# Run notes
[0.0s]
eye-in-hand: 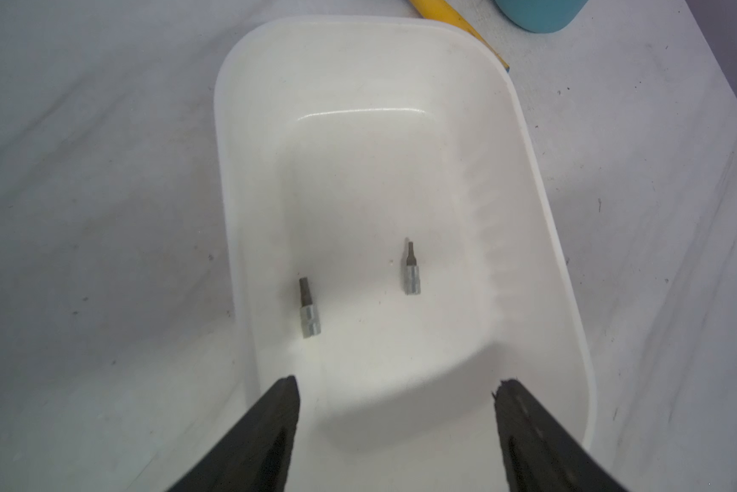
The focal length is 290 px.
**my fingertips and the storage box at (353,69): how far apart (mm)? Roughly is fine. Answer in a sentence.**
The separation between the fingertips and the storage box at (353,69) measures 175 millimeters.

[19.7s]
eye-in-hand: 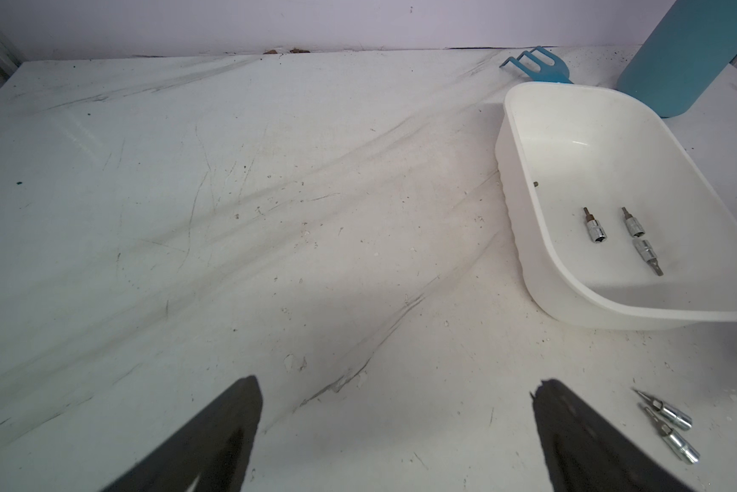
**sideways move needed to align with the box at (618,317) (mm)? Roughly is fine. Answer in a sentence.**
In the left-right direction, the box at (618,317) is displaced from the claw by 144 millimeters to the right.

